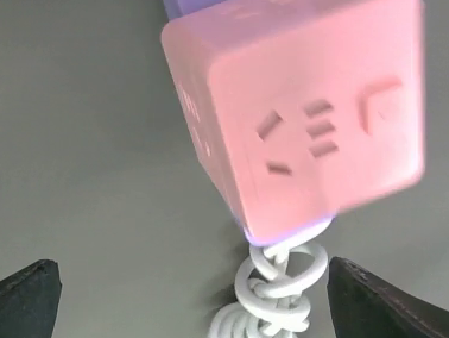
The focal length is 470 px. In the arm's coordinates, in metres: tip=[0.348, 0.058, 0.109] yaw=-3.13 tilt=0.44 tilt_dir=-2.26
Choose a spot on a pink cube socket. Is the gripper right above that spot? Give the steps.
Pink cube socket: pixel (303, 101)
Where the gripper would land: (139, 155)
Error right in the picture ≈ 0.033 m
Error up in the picture ≈ 0.053 m
Picture right, in the arm's axes = (cos(yaw), sin(yaw)) = (cos(-3.13), sin(-3.13)) = (-1.000, -0.012)
Picture up, in the arm's axes = (-sin(yaw), cos(yaw)) = (0.012, -1.000)
Move = error right × picture right + error up × picture up = 0.033 × (-1.000, -0.012) + 0.053 × (0.012, -1.000) = (-0.032, -0.053) m
Target = tip + move = (0.348, 0.058) + (-0.032, -0.053) = (0.316, 0.005) m
Distance to move = √((-0.032)² + (-0.053)²) = 0.062 m
Lined up (within 0.02 m)? 0.062 ≥ 0.02, so no
